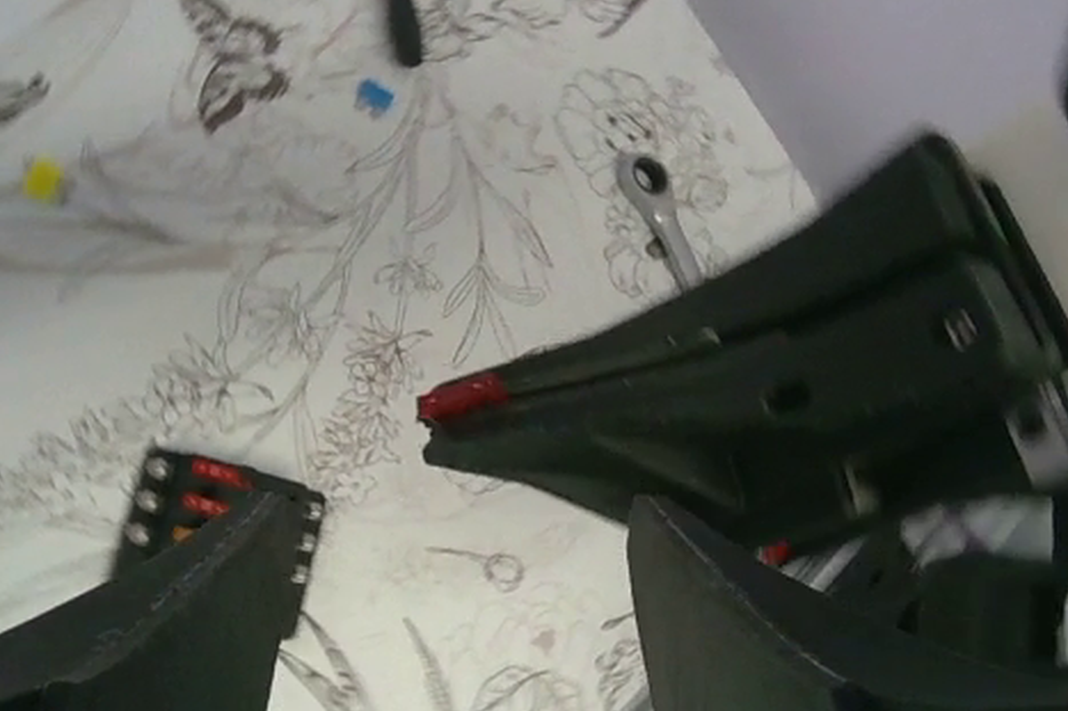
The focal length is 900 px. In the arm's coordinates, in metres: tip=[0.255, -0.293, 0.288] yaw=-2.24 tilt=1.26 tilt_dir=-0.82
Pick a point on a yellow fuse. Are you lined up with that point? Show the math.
Yellow fuse: pixel (46, 184)
Going straight down, the gripper lands at: (185, 645)
Offset right in the picture ≈ -0.087 m
Offset up in the picture ≈ 0.207 m
Picture right, in the arm's axes = (cos(yaw), sin(yaw)) = (cos(-2.24), sin(-2.24)) = (-0.620, -0.784)
Picture up, in the arm's axes = (-sin(yaw), cos(yaw)) = (0.784, -0.620)
Move = offset right · picture right + offset up · picture up = -0.087 · (-0.620, -0.784) + 0.207 · (0.784, -0.620) = (0.216, -0.060) m
Goal = tip + move = (0.255, -0.293) + (0.216, -0.060) = (0.471, -0.353) m
Length of the move = √(0.216² + (-0.060)²) = 0.224 m
Lined up (within 0.02 m)? 0.224 ≥ 0.02, so no
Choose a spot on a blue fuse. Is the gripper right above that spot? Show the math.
Blue fuse: pixel (371, 97)
Going straight down, the gripper lands at: (185, 645)
Offset right in the picture ≈ 0.072 m
Offset up in the picture ≈ 0.309 m
Picture right, in the arm's axes = (cos(yaw), sin(yaw)) = (cos(-2.24), sin(-2.24)) = (-0.620, -0.784)
Picture up, in the arm's axes = (-sin(yaw), cos(yaw)) = (0.784, -0.620)
Move = offset right · picture right + offset up · picture up = 0.072 · (-0.620, -0.784) + 0.309 · (0.784, -0.620) = (0.198, -0.248) m
Goal = tip + move = (0.255, -0.293) + (0.198, -0.248) = (0.453, -0.541) m
Length of the move = √(0.198² + (-0.248)²) = 0.317 m
Lined up (within 0.02 m)? 0.317 ≥ 0.02, so no
